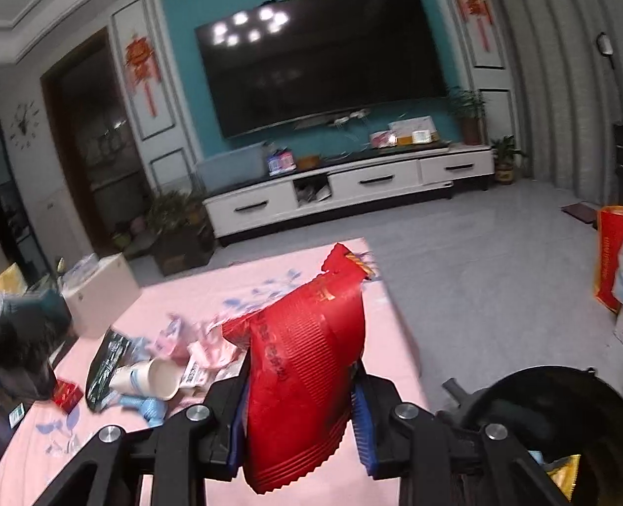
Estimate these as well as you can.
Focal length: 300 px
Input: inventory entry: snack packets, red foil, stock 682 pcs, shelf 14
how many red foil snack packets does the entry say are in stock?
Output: 682 pcs
Input: Work out which of the red foil snack wrapper at (304, 377) and the green packet at (108, 363) is closer to the camera.
Output: red foil snack wrapper
Input: Measure the straight-line distance from the green packet at (108, 363) to the tipped paper cup at (150, 377). Measure in centimetres. Number only.
Output: 14.6
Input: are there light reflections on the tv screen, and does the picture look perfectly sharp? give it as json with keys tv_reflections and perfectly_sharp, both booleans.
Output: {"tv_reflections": true, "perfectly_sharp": false}
Input: Checking: how far is the spot at (356, 89) from the red foil snack wrapper at (304, 377) (centimetres)? Number only.
Output: 223.3
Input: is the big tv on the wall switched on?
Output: no, it looks off
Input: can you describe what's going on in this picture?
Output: a black gripper is holding up a shiny red packet over a table with a pink cloth, where a paper cup and some wrappers are piled up. behind it is a living room with a large wall-mounted tv, a low white cabinet and some potted plants. a black bin sits off to the lower right.
Input: what depth is the tipped paper cup at (150, 377) at
Measure in centimetres. Number only.
Output: 31.3
